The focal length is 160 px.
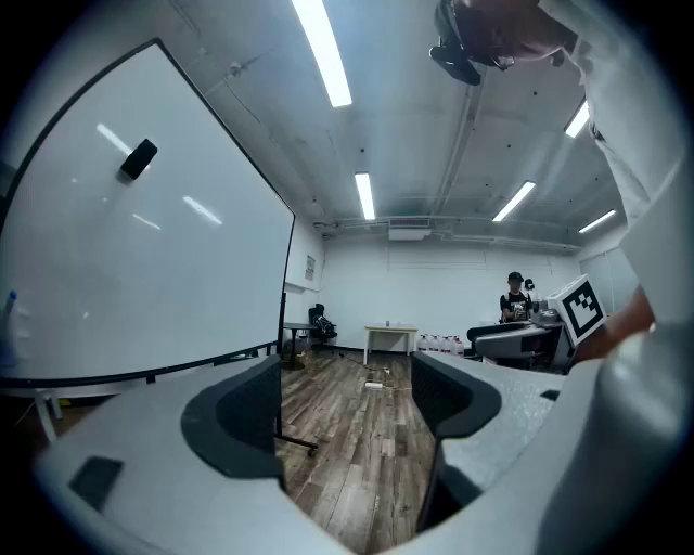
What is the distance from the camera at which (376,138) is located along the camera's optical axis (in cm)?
205.6

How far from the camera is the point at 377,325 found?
345.4 centimetres

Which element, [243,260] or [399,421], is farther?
[399,421]

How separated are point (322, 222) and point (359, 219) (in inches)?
38.89

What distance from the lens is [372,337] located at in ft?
13.337

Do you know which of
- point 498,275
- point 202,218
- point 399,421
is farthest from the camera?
point 498,275

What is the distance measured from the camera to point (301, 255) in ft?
11.904

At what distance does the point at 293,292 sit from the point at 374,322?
2189 millimetres

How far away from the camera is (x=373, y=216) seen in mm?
3218

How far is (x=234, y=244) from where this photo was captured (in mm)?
632

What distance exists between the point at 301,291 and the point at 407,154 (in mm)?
3520

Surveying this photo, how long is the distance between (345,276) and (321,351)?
2.099 metres

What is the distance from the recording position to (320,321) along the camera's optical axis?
3.890 metres

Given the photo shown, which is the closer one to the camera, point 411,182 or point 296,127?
point 296,127

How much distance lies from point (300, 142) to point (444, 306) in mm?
4667

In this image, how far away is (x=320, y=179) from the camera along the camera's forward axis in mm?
2884

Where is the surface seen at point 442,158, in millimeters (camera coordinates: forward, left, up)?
(2282, -1628, 2065)

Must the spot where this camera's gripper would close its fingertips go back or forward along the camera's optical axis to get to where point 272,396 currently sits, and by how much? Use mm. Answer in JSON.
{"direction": "back", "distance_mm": 42}

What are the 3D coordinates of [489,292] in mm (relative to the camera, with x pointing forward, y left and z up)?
(3696, -3831, -436)

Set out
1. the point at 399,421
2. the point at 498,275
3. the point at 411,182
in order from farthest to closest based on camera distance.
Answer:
the point at 498,275 → the point at 411,182 → the point at 399,421

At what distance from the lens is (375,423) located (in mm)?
1281

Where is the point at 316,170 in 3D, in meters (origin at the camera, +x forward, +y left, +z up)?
(2.668, 0.619, 1.938)

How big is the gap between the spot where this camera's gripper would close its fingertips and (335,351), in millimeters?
4273

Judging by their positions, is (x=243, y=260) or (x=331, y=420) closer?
(x=243, y=260)

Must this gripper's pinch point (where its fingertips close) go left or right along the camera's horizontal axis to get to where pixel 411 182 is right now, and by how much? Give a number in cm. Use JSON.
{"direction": "right", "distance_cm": 124.1}

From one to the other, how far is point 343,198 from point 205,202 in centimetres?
336.6

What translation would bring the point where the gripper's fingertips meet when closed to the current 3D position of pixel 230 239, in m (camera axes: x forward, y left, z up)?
(0.494, 0.520, 0.214)
